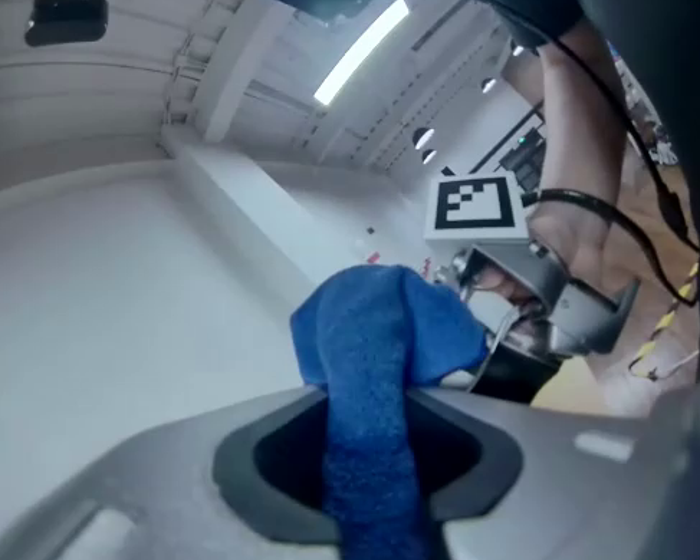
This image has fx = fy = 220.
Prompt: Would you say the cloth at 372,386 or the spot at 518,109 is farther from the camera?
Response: The spot at 518,109.

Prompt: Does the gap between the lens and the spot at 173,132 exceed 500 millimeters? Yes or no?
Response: Yes.

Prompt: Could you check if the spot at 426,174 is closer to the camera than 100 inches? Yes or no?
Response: No.

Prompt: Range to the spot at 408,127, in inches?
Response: 153.1 inches.

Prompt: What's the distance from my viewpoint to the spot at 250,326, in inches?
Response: 39.3 inches.

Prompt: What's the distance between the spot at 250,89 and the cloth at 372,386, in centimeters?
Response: 240.9 centimeters.

